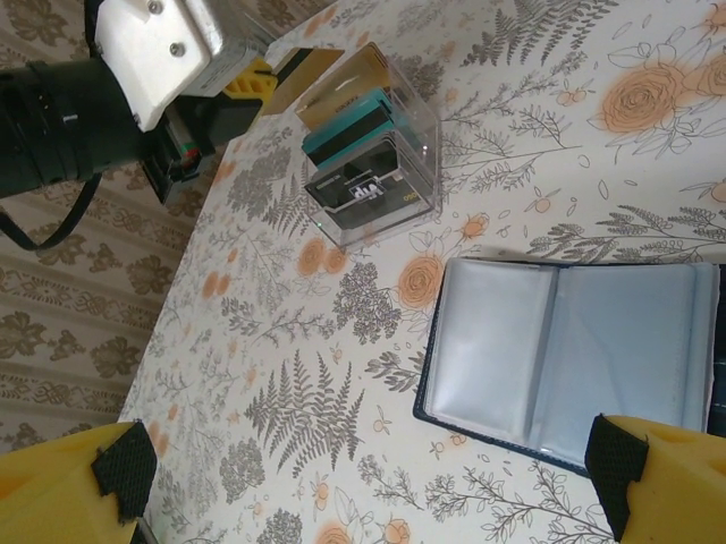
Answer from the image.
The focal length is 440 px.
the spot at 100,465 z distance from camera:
0.076 m
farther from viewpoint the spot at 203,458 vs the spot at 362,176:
The spot at 203,458
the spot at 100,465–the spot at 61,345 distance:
0.712 m
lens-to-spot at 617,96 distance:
0.259 m
